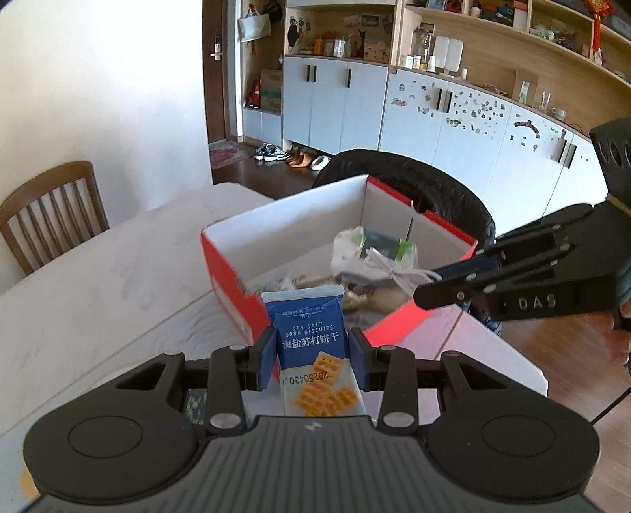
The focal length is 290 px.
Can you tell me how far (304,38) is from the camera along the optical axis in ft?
6.60

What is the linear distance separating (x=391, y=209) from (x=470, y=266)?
26.5cm

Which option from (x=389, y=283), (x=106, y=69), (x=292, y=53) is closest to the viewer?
(x=389, y=283)

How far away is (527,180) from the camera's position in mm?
1350

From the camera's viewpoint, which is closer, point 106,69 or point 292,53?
point 106,69

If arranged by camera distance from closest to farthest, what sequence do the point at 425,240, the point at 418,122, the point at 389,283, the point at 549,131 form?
the point at 389,283 → the point at 425,240 → the point at 549,131 → the point at 418,122

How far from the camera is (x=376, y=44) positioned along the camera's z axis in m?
1.67

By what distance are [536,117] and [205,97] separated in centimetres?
283.3

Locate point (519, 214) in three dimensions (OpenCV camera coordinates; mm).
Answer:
(1282, -306, 1484)

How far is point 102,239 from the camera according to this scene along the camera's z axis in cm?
46.9

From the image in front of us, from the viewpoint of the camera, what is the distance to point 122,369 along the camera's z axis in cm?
28.9

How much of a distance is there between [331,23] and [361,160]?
2087 millimetres

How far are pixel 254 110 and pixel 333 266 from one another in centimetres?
274.1

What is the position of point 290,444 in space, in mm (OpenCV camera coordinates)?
(-4, 36, 50)

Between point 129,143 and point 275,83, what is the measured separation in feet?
5.83

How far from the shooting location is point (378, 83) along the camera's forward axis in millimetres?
1688

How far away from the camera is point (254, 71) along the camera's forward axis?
2464 mm

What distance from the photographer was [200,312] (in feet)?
1.21

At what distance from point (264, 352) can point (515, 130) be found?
1819 millimetres

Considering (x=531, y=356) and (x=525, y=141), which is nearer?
(x=531, y=356)

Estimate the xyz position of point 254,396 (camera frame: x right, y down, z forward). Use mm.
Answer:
(-61, 142, 289)

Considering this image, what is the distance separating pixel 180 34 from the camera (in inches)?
32.17

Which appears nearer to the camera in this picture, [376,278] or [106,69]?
[376,278]
